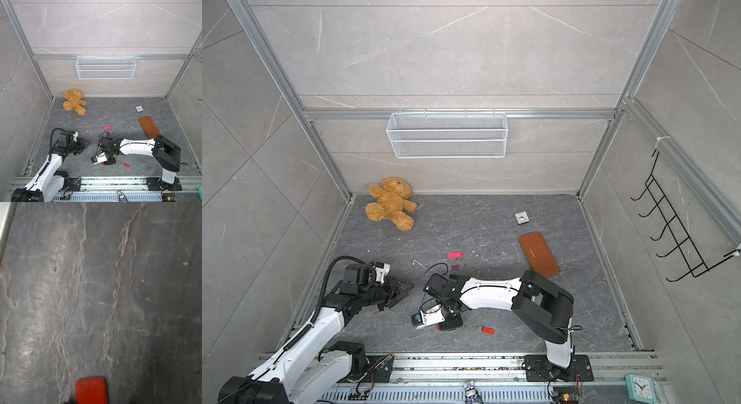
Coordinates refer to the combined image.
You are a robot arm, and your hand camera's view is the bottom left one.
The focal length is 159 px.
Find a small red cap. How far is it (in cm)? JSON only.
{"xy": [91, 394], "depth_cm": 9.1}
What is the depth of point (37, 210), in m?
0.091
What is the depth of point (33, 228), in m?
0.092
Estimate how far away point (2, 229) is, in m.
0.092
